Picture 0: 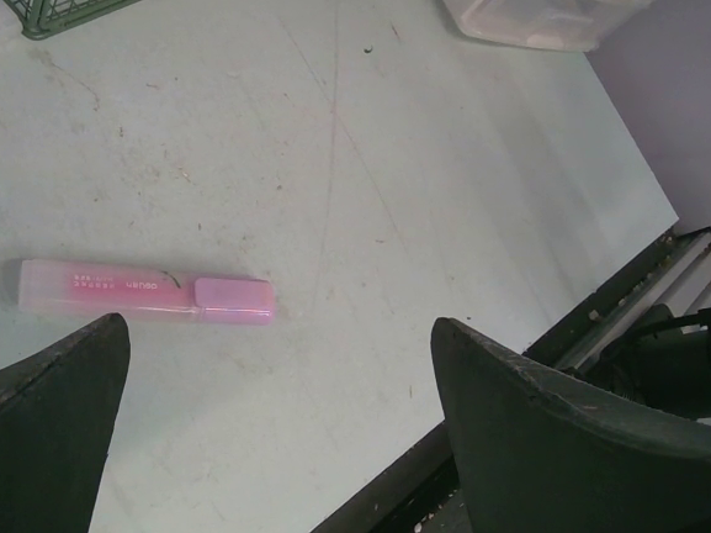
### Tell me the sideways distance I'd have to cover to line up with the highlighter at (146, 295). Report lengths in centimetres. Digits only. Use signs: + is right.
-5.9

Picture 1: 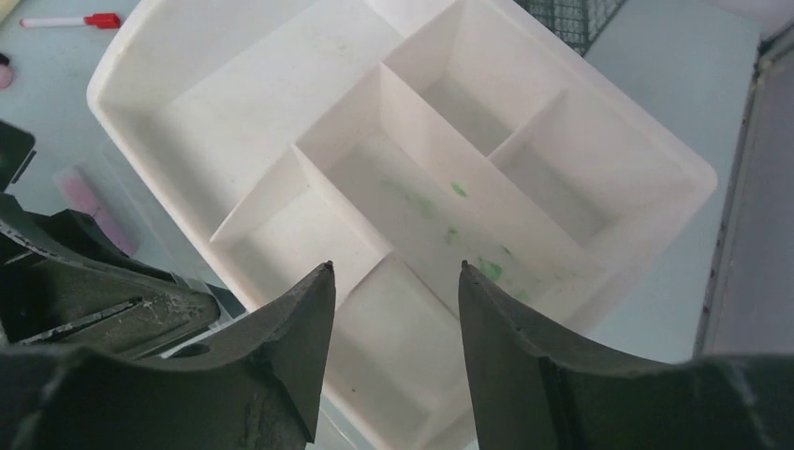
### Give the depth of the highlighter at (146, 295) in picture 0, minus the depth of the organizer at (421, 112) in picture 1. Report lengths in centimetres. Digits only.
5.4

